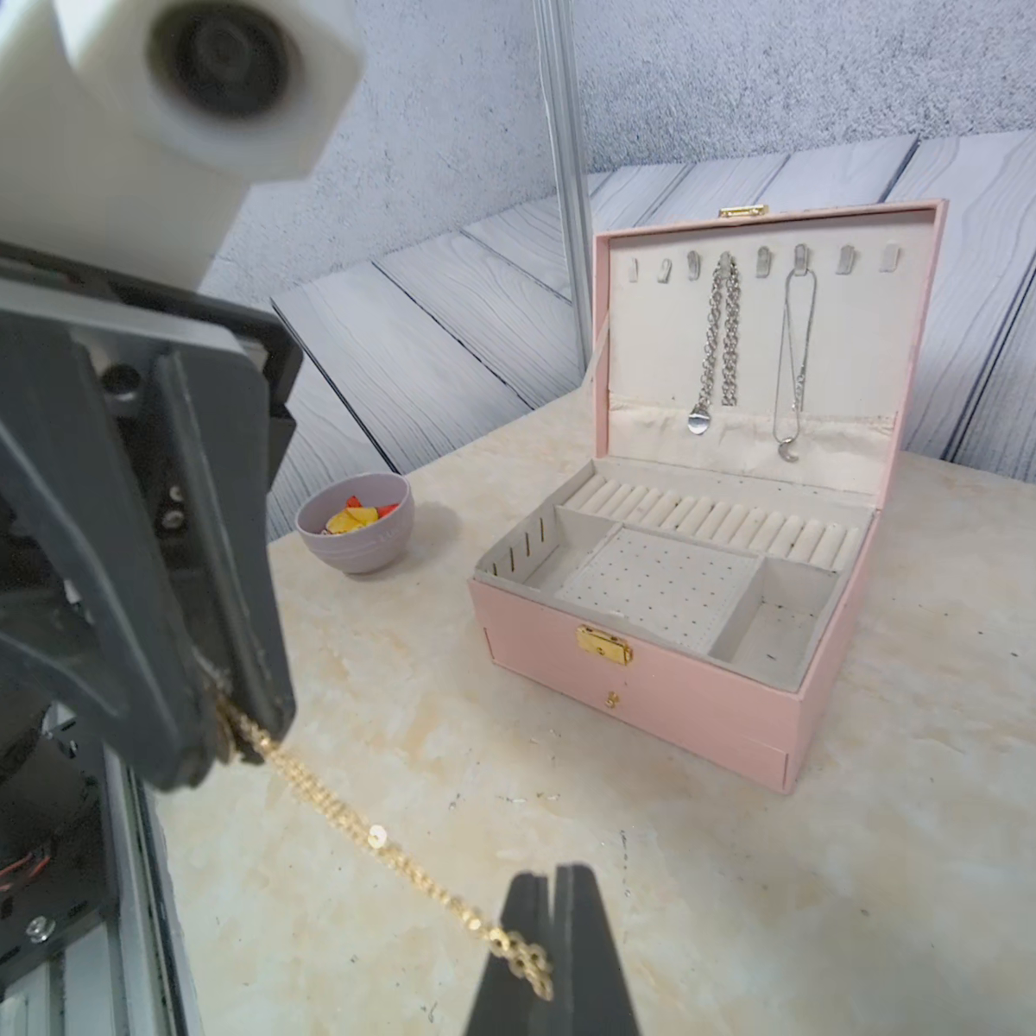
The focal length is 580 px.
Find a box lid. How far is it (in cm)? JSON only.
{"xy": [872, 282], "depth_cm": 36.1}
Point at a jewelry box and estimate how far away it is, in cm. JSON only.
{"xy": [671, 591], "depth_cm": 35.7}
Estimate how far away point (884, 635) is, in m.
0.391
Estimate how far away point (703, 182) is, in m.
0.671
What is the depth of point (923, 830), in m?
0.294
